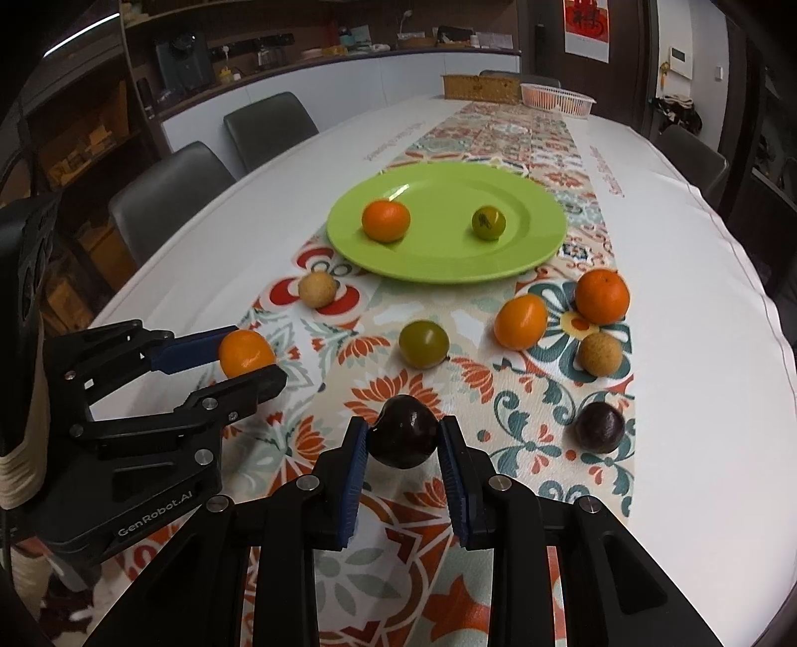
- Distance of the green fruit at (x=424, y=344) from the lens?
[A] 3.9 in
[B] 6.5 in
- [B]
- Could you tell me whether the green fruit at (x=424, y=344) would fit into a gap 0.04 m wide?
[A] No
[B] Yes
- [B]
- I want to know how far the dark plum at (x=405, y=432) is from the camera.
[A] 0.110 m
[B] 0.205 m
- [A]
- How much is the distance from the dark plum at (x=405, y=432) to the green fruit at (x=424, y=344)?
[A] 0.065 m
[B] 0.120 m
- [A]
